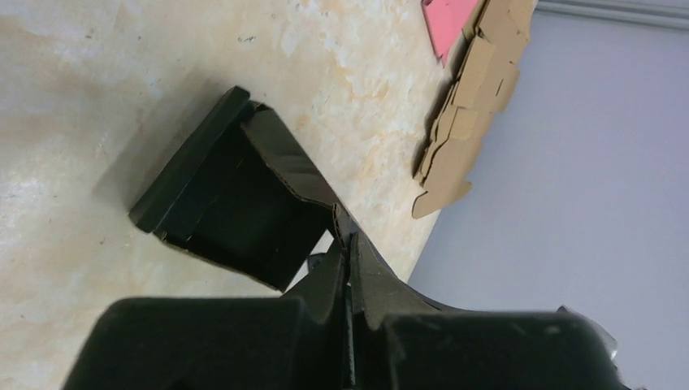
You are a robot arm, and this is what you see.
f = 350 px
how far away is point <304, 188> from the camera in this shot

17.6 cm.

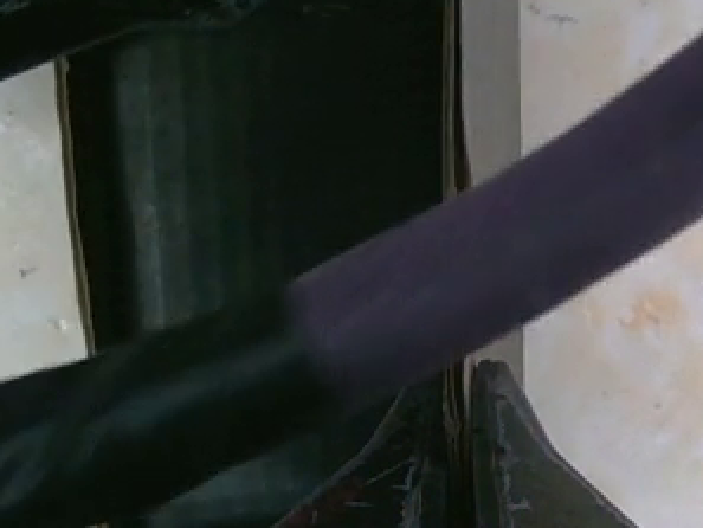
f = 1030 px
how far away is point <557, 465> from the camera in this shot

10.1 cm.

